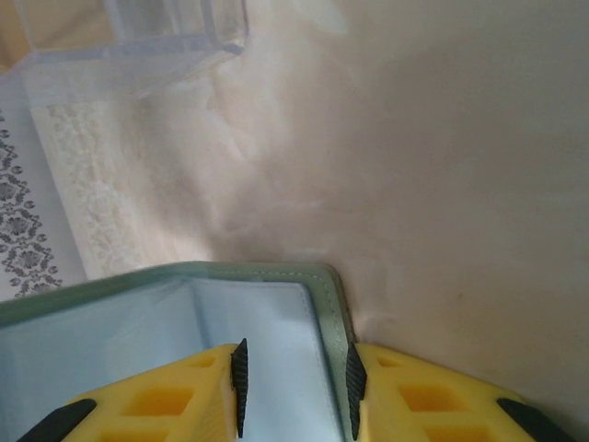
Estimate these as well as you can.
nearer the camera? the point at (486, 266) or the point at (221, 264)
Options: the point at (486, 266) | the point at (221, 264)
the point at (486, 266)
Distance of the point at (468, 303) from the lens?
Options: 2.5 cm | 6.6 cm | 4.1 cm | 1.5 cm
6.6 cm
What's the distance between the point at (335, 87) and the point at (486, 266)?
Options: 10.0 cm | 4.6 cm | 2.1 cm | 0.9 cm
4.6 cm
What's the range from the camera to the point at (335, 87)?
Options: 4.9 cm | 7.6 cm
7.6 cm
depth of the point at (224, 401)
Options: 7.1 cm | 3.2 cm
7.1 cm
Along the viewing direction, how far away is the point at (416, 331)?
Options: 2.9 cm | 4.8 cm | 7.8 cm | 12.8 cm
7.8 cm
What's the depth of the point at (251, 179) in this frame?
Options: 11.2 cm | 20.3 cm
11.2 cm
